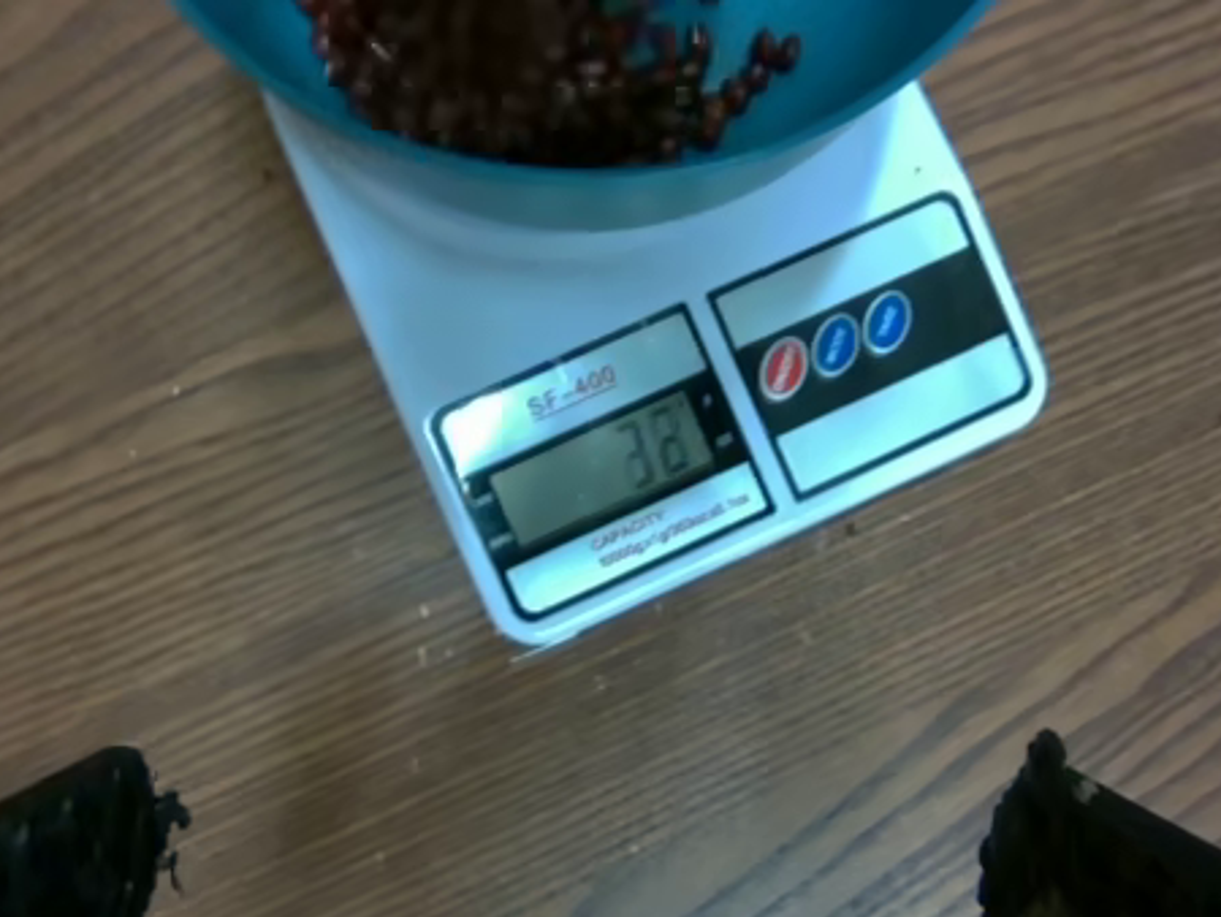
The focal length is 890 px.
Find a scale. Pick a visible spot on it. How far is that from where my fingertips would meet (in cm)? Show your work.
Where the fingertips would meet: pixel (583, 802), depth ≈ 9.5 cm
Scale: pixel (676, 383), depth ≈ 21.3 cm
Ahead = object depth - fingertip depth = 21.3 - 9.5 = 11.8 cm
Right of the fingertips ≈ 2.1 cm
Down from the fingertips ≈ -6.0 cm
Distance = √(ahead² + right² + down²) = √(11.8² + 2.1² + (-6.0)²) = 13.4 cm
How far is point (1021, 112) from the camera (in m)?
0.244
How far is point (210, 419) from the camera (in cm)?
22.8
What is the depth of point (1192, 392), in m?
0.237
